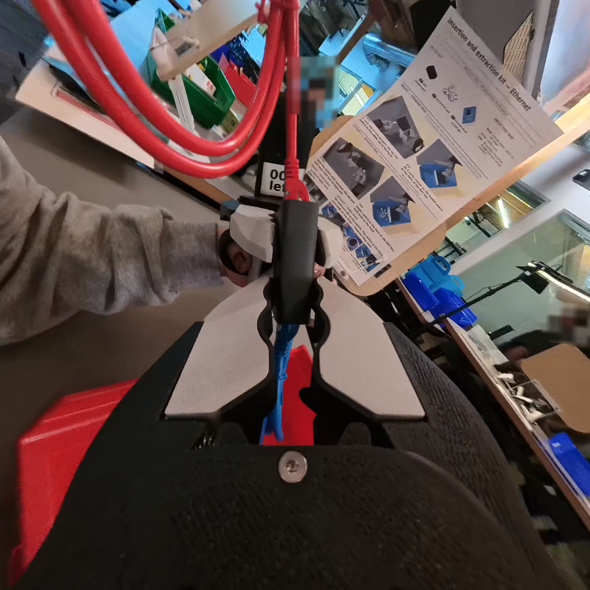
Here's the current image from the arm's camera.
Estimate the camera's range to the point at (x=12, y=150).
Answer:
Looks like 344 mm.
the camera and the point at (x=558, y=78) more than 1000 mm apart?
Answer:
Yes
Give me the range from the camera to the point at (x=492, y=8).
Answer:
Its depth is about 403 mm.
What depth would a depth sensor at the camera report for the point at (x=531, y=189)?
Answer:
The point at (x=531, y=189) sits about 3219 mm away.
I'm trying to tell which is farther from the camera, the point at (x=7, y=173) or the point at (x=572, y=226).
Answer:
The point at (x=572, y=226) is more distant.
In the actual world, the point at (x=492, y=8) is how far from the point at (x=230, y=307)?
Answer:
Straight line: 659 mm.
Need depth of the point at (x=230, y=307) from the camera.
Answer:
The point at (x=230, y=307) sits about 103 mm away.
